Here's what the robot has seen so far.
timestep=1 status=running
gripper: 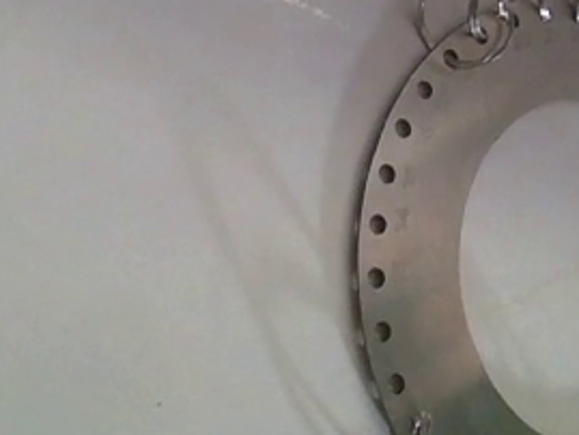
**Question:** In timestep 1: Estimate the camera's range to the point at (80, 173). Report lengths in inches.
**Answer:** 6.3

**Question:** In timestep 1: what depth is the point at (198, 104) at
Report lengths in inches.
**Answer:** 6.7

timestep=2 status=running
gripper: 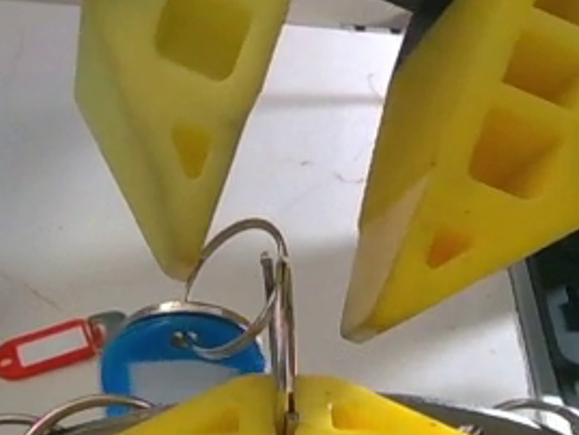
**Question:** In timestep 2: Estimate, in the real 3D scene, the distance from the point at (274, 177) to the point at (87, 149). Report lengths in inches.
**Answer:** 4.5

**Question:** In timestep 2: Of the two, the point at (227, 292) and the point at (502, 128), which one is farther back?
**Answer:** point at (227, 292)

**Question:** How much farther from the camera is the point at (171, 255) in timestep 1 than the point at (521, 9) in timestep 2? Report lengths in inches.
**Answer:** 2.4

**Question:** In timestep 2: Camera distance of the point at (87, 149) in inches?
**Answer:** 19.8

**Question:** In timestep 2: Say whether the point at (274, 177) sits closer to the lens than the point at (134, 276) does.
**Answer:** No.

